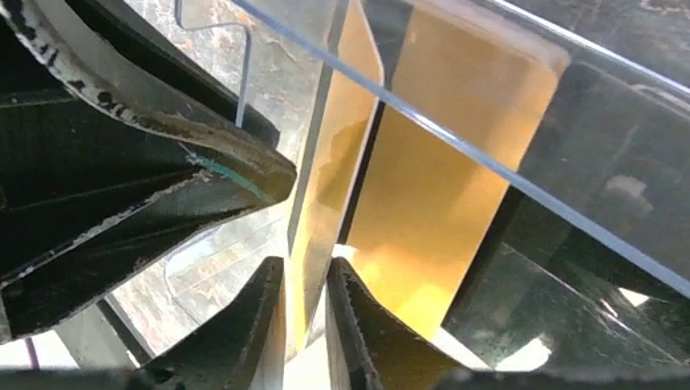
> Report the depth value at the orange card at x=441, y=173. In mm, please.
146
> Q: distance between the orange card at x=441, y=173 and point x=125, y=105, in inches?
3.2
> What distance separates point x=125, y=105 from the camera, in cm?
9.1
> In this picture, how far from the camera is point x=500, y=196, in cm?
14.3
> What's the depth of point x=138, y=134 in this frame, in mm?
110
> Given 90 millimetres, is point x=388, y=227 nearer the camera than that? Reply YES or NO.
NO
